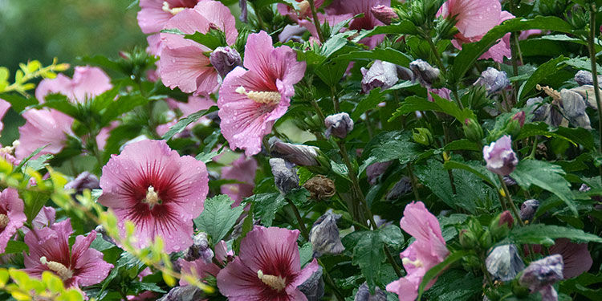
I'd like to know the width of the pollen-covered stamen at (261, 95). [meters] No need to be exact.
about 0.01 m
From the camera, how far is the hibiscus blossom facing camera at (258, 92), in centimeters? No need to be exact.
about 91 cm
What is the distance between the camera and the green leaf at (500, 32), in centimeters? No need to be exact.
about 86 cm
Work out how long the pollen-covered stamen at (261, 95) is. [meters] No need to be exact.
about 0.04 m
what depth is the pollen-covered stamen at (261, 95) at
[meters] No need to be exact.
about 0.91 m
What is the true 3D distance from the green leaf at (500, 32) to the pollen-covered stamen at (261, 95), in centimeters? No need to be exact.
about 21 cm
